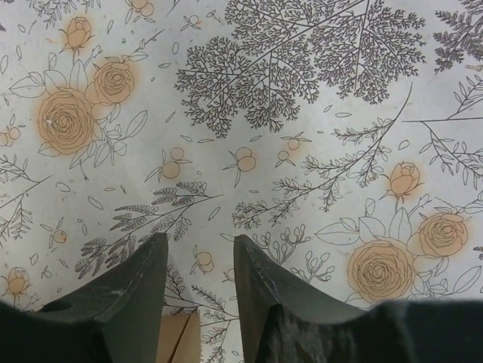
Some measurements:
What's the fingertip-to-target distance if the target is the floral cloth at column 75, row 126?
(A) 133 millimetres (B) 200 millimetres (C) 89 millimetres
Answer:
(A) 133 millimetres
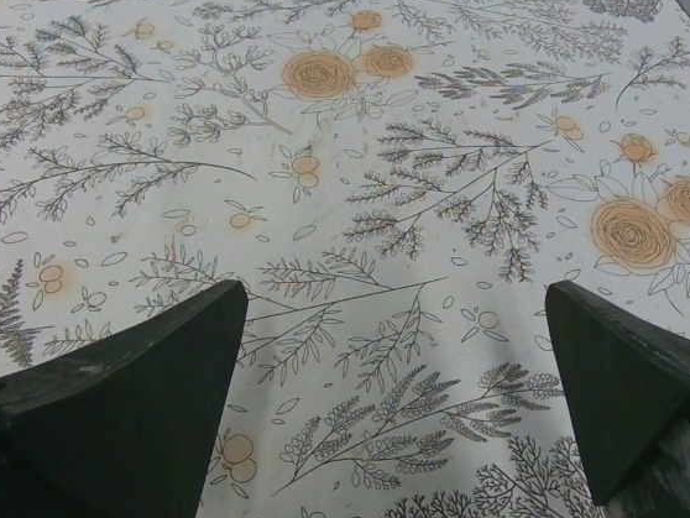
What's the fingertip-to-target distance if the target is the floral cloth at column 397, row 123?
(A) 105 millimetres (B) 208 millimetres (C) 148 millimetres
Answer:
(C) 148 millimetres
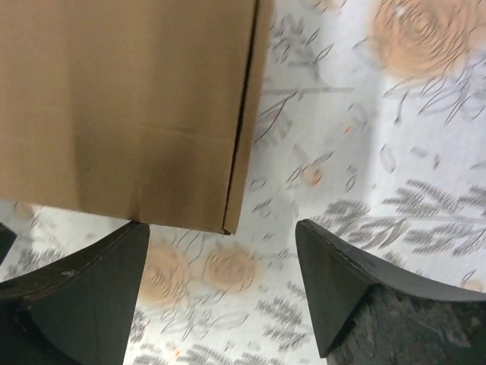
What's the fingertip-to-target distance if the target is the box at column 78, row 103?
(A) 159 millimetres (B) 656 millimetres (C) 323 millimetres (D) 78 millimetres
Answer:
(D) 78 millimetres
